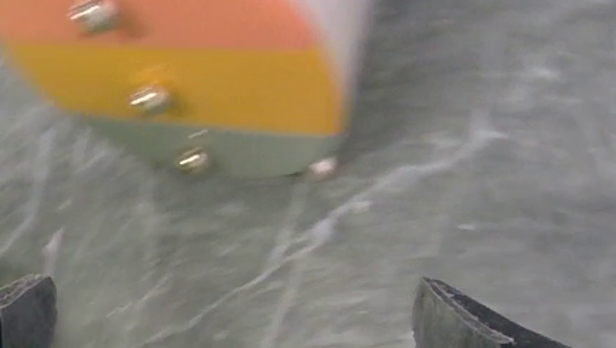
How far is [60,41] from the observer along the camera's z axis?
14.16 inches

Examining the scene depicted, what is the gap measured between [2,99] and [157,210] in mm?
237

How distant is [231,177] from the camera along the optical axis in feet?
1.65

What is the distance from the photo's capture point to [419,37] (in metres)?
0.53

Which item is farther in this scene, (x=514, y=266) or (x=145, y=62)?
(x=514, y=266)

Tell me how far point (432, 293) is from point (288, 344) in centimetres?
30.7

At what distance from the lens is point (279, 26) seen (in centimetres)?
30.9

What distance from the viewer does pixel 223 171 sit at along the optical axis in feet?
1.55

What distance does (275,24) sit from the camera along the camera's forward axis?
1.016 feet

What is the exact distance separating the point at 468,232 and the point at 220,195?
19.3 centimetres

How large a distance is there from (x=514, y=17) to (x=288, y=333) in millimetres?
313

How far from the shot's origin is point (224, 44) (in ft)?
1.08

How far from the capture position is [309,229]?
46.6 cm

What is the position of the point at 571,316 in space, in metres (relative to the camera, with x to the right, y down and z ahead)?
(0.167, 0.091, 0.400)

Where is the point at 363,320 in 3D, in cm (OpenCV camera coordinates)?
(3.8, 10.2, 42.4)

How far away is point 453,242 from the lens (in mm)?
438

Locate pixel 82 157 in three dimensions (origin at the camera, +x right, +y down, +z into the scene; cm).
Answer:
(-20.5, -1.5, 54.6)

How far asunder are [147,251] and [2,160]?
19.7 cm

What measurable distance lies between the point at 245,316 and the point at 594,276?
0.24m

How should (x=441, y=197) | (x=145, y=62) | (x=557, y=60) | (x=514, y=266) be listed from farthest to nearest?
(x=557, y=60) > (x=441, y=197) > (x=514, y=266) > (x=145, y=62)

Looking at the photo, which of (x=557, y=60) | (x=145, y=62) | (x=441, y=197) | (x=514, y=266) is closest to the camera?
(x=145, y=62)

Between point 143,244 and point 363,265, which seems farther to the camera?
point 143,244
